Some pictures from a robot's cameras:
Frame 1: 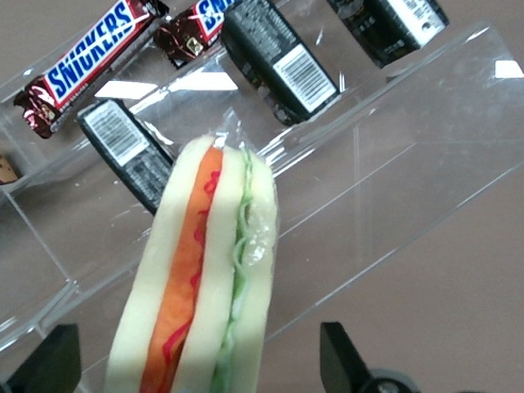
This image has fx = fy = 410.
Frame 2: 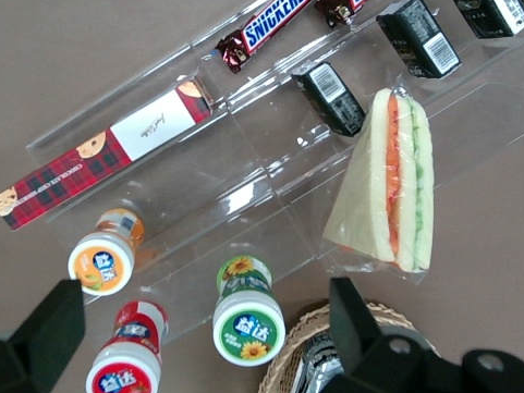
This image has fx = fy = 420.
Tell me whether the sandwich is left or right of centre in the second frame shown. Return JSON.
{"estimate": "right"}
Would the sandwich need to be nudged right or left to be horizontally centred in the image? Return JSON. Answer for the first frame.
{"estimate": "right"}
